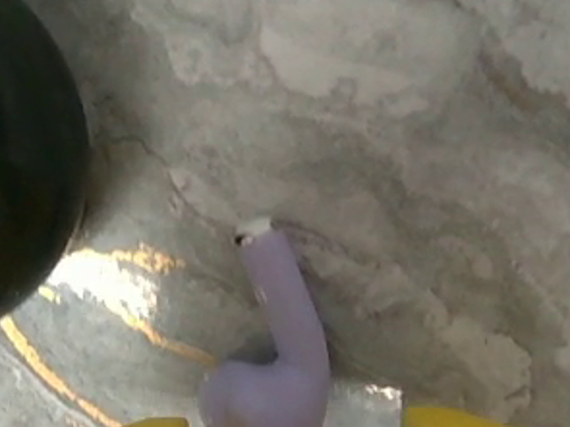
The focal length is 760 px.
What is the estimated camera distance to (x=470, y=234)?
0.092m

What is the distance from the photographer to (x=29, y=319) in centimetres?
10.7

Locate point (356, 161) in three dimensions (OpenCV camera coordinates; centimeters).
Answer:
(0.9, -0.6, 9.2)

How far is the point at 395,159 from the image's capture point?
91mm

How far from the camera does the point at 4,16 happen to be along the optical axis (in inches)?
3.21

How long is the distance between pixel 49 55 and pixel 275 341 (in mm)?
46

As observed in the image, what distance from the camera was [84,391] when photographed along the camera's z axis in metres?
0.109

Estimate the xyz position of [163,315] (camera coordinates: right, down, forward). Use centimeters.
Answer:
(-1.6, 1.4, 10.3)

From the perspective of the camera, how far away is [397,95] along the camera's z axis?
0.088 m

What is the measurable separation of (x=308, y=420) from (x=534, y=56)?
0.052 meters

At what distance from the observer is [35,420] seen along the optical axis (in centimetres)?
11.3

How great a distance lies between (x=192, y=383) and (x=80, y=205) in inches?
1.20

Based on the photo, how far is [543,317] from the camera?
94mm

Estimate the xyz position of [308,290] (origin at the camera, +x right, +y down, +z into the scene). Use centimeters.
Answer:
(0.3, 1.0, 9.8)

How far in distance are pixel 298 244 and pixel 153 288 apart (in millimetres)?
21

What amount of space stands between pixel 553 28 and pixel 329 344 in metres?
0.048

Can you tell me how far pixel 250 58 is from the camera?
90 millimetres
